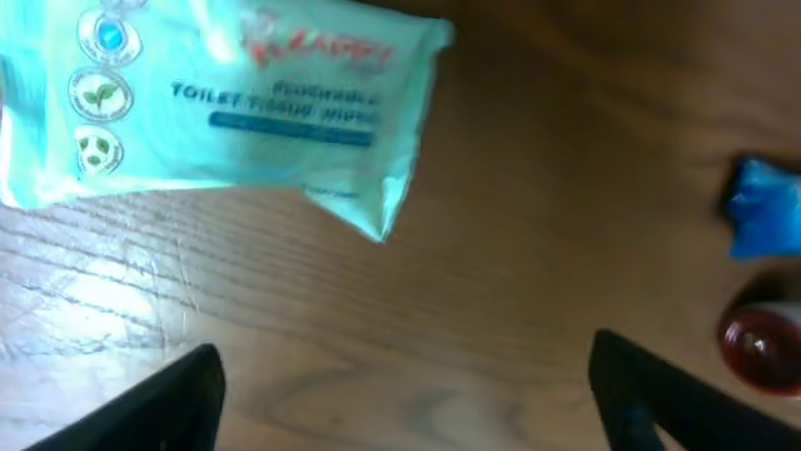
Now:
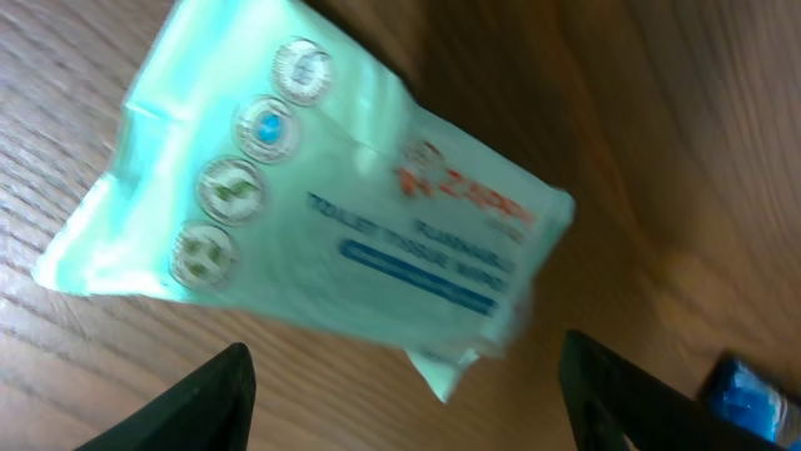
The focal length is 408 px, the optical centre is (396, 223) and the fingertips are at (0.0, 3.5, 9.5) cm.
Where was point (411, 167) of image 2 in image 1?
[256, 36]
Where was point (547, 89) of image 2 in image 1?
out of view
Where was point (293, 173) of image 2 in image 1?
[146, 68]
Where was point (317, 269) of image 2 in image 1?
[195, 141]
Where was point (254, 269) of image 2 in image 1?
[139, 152]
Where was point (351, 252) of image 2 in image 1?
[219, 121]
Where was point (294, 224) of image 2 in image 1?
[161, 109]
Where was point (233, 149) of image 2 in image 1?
[86, 61]
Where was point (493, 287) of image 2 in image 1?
[365, 120]
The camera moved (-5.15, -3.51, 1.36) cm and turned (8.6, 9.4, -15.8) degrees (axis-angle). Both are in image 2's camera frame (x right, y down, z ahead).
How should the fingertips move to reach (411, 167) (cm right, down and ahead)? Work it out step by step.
Match in image 1: (256, 36)
Lens distortion: small
Without the rotation = (256, 36) rotated by (-8.6, -9.4, 15.8) degrees = (238, 57)
Disparity in x = 238 - 411 = -173 px
Pixels from centre = 238 - 396 = -158 px
Depth = (focal length * move right - pixels from centre * move ahead) / disparity = (408 * (-5.15) - (-158) * 1.36) / (-173) = (-2101.2 - (-214.88)) / (-173) = -1886.32 / (-173) = 10.9 cm
Right of the camera = (x - centre x) * depth / focal length = (411 - 396) * 10.9 / 408 = 0.4 cm
Down from the camera = (y - centre y) * depth / focal length = (167 - 223) * 10.9 / 408 = -1.5 cm
Offset = (right, down, depth) - fingertips = (0.4, -1.5, 10.9) - (0.0, 3.5, 9.5) = (0.4, -5.0, 1.4) cm
Between the fingers? no
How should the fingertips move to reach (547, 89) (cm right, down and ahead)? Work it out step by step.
Match in image 1: out of view, so can't triangulate
Depth: about 14.4 cm
Right of the camera = (x - centre x) * depth / focal length = (547 - 396) * 14.4 / 408 = 5.3 cm
Down from the camera = (y - centre y) * depth / focal length = (89 - 223) * 14.4 / 408 = -4.7 cm
Offset = (right, down, depth) - fingertips = (5.3, -4.7, 14.4) - (0.0, 3.5, 9.5) = (5.3, -8.2, 4.9) cm
Between the fingers? no
